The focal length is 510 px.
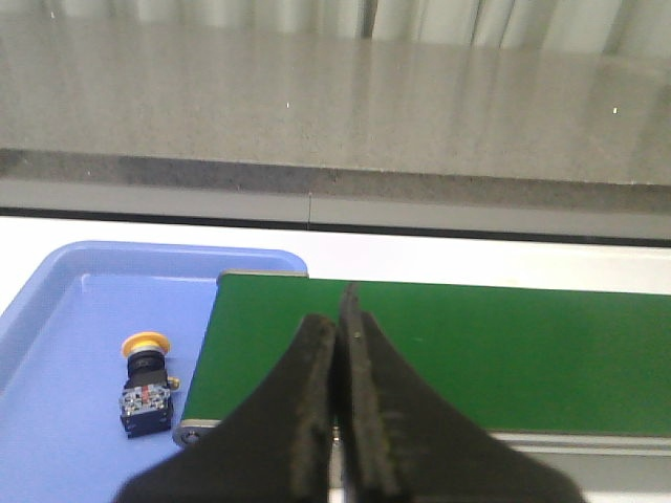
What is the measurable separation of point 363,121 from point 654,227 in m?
0.393

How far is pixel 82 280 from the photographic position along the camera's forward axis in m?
0.532

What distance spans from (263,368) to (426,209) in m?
0.323

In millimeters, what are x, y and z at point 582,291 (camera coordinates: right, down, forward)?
(221, 57, 465)

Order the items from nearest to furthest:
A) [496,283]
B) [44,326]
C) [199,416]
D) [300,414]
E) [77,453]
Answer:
[300,414] < [199,416] < [77,453] < [44,326] < [496,283]

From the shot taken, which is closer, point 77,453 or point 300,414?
point 300,414

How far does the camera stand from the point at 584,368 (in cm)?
39.3

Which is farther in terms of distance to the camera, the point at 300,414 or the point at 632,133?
the point at 632,133

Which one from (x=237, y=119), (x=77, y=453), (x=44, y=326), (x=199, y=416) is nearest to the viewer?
(x=199, y=416)

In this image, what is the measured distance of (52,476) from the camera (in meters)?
0.363

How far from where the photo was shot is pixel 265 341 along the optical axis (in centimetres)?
39.8

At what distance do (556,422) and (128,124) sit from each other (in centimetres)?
56.6

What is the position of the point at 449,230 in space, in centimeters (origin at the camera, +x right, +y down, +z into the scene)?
(14.2, 0.2, 64.6)

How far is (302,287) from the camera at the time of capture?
450 mm

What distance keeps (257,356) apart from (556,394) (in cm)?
21.8

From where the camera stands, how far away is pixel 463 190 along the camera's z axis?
23.77 inches

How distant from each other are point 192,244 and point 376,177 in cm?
22.0

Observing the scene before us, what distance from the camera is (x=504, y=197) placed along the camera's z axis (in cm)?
61.0

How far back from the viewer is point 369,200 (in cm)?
61.7

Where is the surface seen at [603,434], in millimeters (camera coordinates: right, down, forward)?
(180, 139, 349)

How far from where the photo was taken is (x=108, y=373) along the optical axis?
0.440 m

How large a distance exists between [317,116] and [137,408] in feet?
1.488
